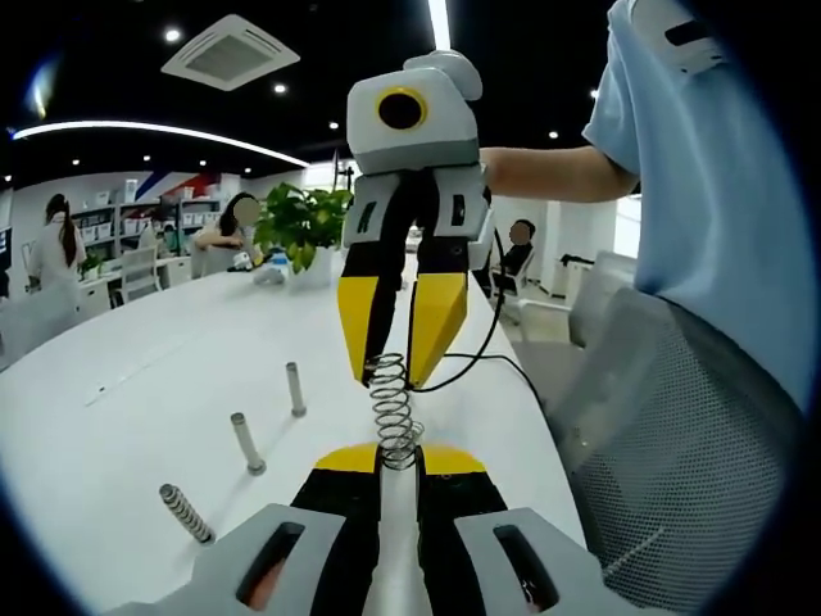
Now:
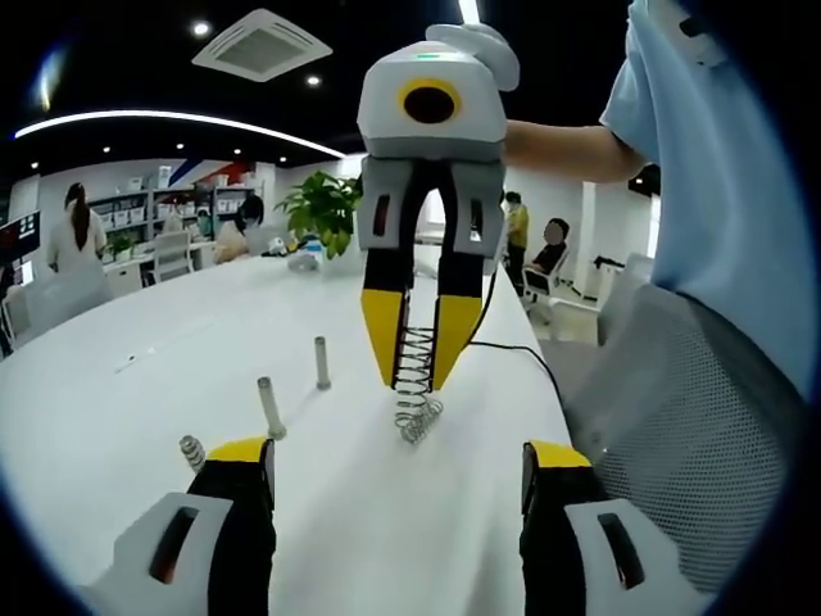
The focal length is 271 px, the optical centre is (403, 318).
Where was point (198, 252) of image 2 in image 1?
[164, 268]
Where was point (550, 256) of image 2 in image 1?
[517, 256]
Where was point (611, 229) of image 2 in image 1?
[576, 226]
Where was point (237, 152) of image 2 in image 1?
[203, 163]
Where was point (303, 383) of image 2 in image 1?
[278, 412]
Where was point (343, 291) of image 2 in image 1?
[311, 306]
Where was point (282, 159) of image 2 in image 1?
[247, 170]
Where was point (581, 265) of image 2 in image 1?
[548, 263]
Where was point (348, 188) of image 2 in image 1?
[313, 199]
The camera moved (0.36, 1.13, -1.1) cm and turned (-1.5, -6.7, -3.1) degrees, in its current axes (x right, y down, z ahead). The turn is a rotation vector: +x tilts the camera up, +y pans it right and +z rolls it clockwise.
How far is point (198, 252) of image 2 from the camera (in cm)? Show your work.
Match in image 1: (164, 268)
Lens distortion: too large to triangulate
Depth ≈ 237.3 cm
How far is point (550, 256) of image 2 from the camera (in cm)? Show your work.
Match in image 1: (517, 256)
Lens distortion: too large to triangulate
Depth ≈ 242.1 cm
